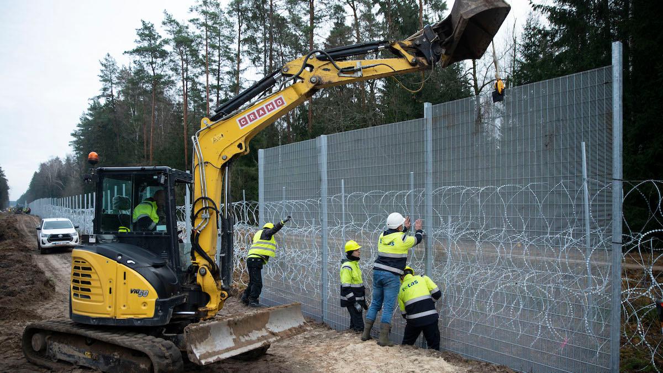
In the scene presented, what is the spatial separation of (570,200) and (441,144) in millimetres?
1783

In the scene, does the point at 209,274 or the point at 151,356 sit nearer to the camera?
the point at 151,356

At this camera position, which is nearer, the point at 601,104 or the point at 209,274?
the point at 601,104

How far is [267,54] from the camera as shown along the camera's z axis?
90.0 ft

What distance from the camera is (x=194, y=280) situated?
602cm

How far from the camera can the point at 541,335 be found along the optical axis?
4.82m

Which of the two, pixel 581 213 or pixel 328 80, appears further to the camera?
pixel 328 80

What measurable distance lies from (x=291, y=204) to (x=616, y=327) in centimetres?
592

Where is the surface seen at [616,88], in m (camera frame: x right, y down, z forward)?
(2.47, -0.85, 4.27)

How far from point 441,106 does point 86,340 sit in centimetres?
513

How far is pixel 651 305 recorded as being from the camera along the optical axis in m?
5.35

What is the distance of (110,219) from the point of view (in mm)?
6035

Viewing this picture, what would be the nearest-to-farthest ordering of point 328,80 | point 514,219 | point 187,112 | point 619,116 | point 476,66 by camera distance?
point 619,116 → point 514,219 → point 328,80 → point 476,66 → point 187,112

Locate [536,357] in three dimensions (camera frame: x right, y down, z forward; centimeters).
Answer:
(203, 169, 489)

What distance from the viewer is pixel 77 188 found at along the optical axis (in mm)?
72188

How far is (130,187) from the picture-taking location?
590cm

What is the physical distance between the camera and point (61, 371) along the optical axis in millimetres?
5957

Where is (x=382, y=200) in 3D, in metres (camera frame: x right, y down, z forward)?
(0.72, 0.19, 6.93)

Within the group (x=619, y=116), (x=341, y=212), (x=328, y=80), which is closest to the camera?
(x=619, y=116)

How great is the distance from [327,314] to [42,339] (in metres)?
4.01

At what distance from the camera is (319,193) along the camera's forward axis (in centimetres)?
828

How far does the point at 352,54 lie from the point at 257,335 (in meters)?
3.59

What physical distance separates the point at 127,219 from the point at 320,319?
3625 mm
